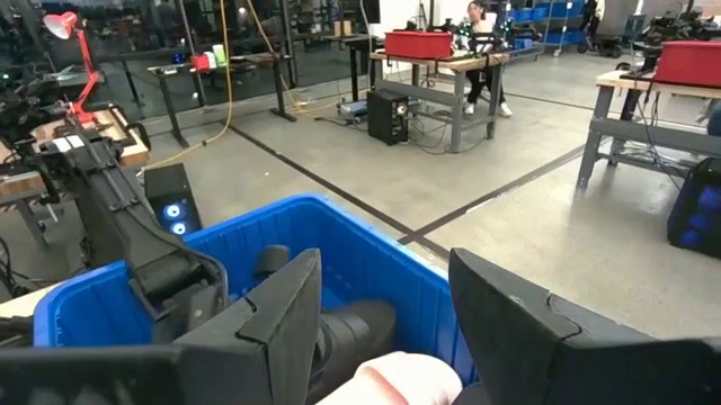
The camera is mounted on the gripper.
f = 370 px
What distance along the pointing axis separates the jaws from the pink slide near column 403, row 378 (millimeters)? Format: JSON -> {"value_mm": 243}
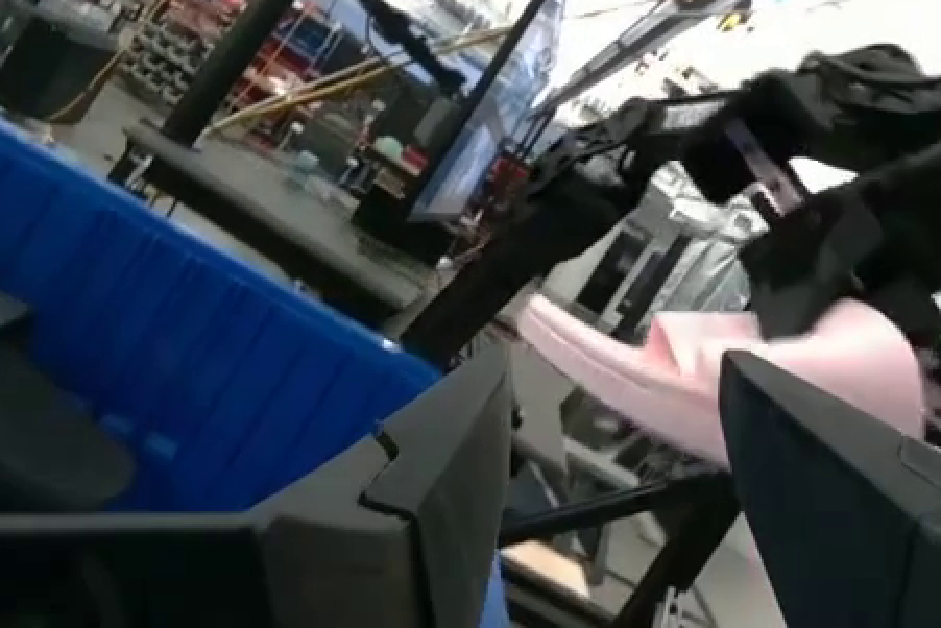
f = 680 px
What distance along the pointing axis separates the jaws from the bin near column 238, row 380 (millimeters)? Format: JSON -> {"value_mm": 327}
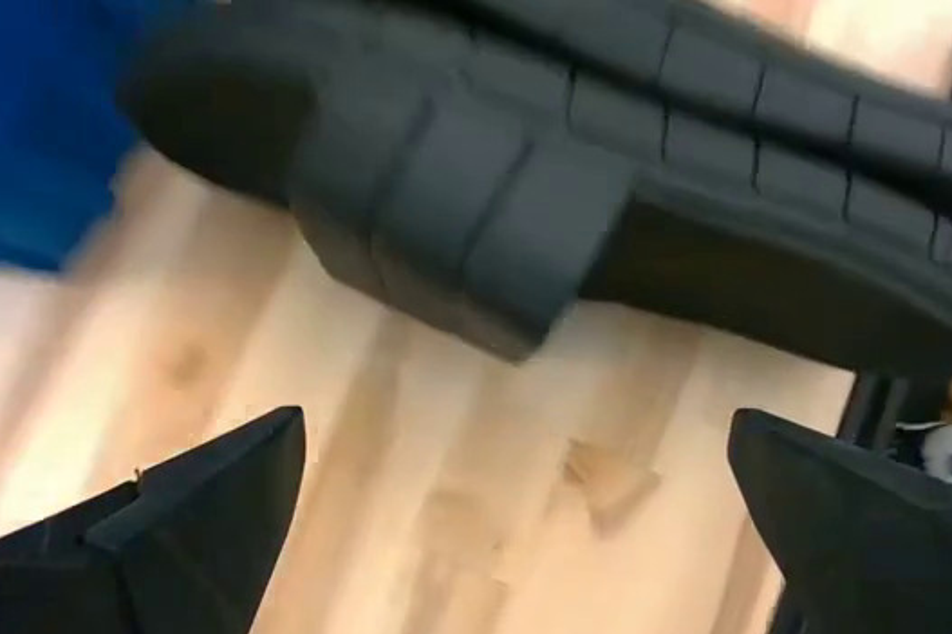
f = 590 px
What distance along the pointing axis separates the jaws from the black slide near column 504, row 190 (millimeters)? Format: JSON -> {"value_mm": 53}
